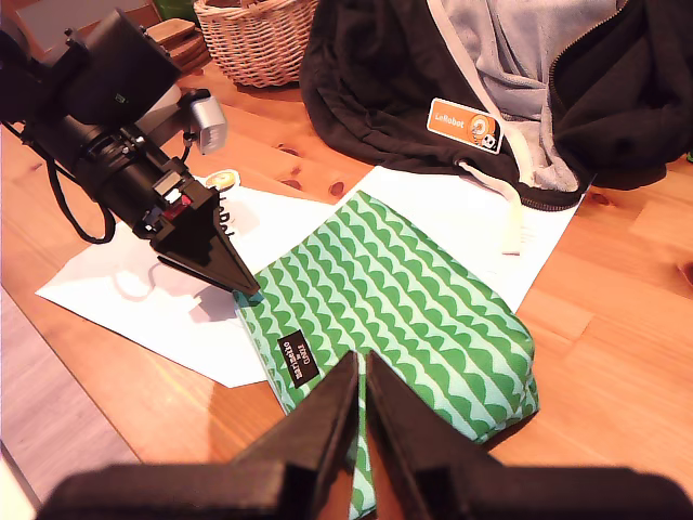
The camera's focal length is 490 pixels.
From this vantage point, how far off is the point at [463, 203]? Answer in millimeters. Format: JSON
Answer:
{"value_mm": 457}
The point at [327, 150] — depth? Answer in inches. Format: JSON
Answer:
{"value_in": 22.6}
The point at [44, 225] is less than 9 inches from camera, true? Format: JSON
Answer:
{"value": false}
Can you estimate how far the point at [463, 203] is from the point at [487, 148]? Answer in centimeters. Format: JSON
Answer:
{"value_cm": 8.0}
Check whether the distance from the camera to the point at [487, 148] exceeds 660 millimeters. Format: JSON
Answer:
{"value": false}
